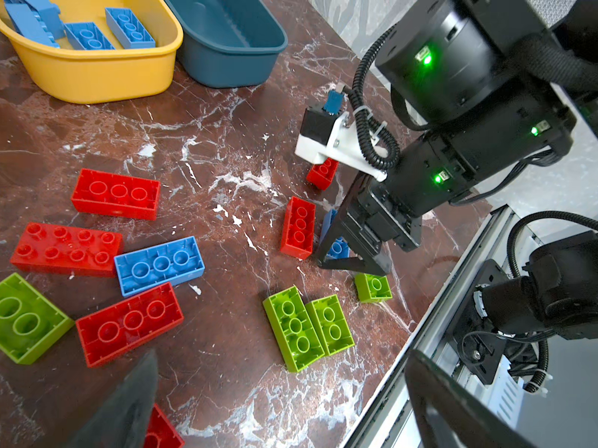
- For this image, is pixel (264,333) less than 50 cm away from the camera? Answer yes or no.
- Yes
- Identify the one closer to the camera: pixel (191,219) or pixel (505,291).
- Pixel (191,219)
- what is distance of pixel (28,411) to the camera
- 15 cm
- Can you tell how far pixel (297,352) is from the camera?
- 23 cm
- For the log: distance between pixel (297,352) and pixel (528,194)?
- 61 cm
- Which is closer to where the photo was taken from, pixel (528,194) or pixel (496,100)?
- Pixel (496,100)
